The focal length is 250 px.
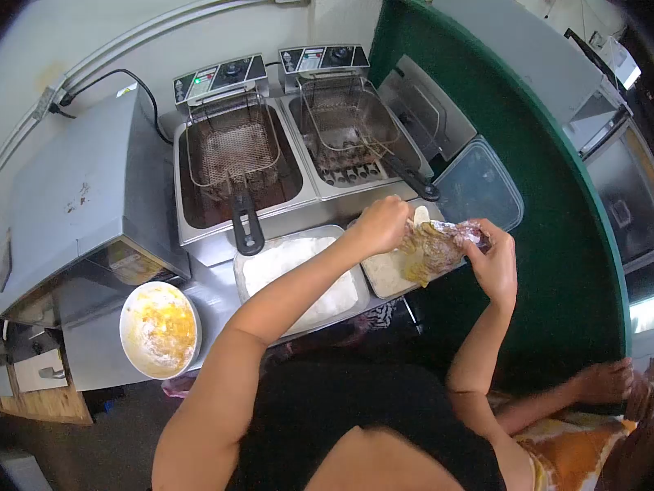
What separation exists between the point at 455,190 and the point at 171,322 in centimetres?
73.3

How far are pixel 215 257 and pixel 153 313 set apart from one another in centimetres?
20.7

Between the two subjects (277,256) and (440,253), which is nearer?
(440,253)

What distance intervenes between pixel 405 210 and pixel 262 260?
1.105 feet

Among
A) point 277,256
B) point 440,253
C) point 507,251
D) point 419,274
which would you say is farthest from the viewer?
point 277,256

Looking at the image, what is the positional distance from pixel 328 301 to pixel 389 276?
14.8cm

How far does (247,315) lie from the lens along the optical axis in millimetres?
291

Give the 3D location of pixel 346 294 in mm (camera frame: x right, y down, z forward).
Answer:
(42, 106, 544)

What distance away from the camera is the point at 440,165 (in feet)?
1.856

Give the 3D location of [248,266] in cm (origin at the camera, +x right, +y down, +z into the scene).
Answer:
(-17.2, 4.6, 53.6)

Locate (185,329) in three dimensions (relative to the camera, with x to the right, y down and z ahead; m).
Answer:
(-0.312, 0.182, 0.466)

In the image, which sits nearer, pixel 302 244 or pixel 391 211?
pixel 391 211

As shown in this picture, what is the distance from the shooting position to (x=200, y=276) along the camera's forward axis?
0.520 m

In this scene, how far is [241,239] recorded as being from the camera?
28.8cm

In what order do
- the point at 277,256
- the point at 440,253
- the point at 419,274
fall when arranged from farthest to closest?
1. the point at 277,256
2. the point at 419,274
3. the point at 440,253

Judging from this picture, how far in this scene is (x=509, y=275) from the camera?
10.14 inches

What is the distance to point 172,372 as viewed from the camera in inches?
15.94

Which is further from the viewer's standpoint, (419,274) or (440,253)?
(419,274)

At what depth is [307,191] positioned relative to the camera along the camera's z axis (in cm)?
45.4

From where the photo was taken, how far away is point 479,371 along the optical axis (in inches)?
11.65

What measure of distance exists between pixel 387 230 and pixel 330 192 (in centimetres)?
18.1

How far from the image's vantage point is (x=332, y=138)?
63.3cm

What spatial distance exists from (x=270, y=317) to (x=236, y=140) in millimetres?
447
